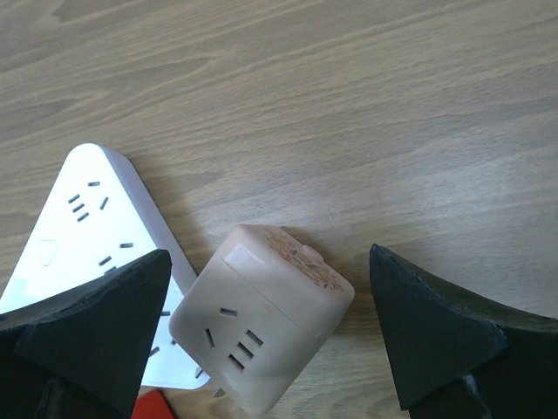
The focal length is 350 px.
### In a copy of this image mirrored left-to-right, is the tan cube adapter to the left or right of the white triangular power strip?
[A] right
[B] left
B

### With the camera turned upside down around its lens axis, which side of the tan cube adapter would the white triangular power strip be on, left or right?
[A] left
[B] right
B

### A robot ignoring depth compares the image sizes of the tan cube adapter and the white triangular power strip. Would it underestimate or overestimate the true size of the tan cube adapter relative to the white triangular power strip?
[A] underestimate
[B] overestimate
B

